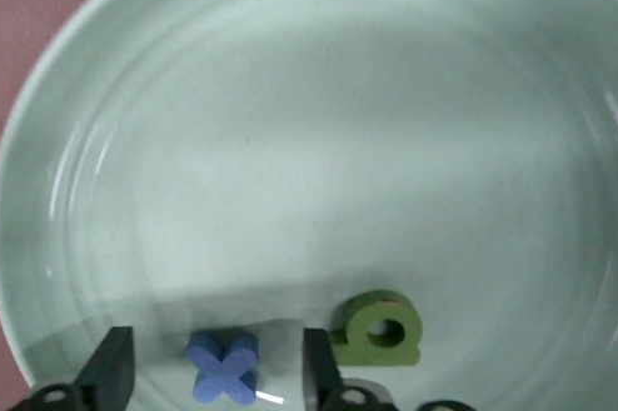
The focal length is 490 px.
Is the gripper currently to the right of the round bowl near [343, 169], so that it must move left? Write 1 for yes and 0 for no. 0
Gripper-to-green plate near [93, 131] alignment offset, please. Left 3.6cm, up 8.0cm
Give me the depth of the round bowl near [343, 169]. 14.7cm
